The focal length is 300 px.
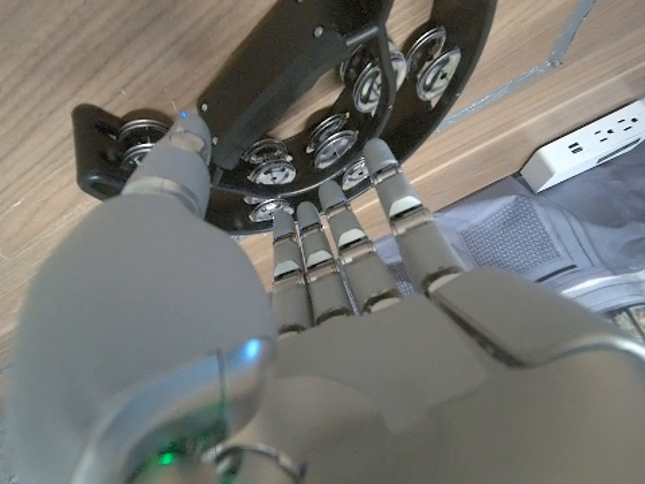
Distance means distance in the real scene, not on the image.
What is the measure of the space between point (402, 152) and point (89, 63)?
208 mm

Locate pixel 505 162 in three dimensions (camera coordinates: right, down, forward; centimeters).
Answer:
(27.7, -11.2, 49.6)

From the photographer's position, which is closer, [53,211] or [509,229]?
[53,211]

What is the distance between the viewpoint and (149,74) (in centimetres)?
15.6

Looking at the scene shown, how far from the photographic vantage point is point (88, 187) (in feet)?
0.449

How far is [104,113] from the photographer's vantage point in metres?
0.156

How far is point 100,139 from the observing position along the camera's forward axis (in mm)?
146

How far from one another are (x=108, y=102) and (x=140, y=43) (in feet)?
0.128

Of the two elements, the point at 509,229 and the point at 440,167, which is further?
the point at 509,229

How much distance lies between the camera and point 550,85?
1.136ft

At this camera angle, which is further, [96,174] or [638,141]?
[638,141]

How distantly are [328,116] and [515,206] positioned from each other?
1.414ft

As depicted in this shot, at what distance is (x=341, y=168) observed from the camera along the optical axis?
0.221 meters

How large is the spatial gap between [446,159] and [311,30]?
31.0cm

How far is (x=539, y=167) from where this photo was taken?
1.669 ft

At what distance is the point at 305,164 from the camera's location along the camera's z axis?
0.235 m

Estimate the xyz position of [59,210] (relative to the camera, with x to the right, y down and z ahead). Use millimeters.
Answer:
(-198, -22, 205)
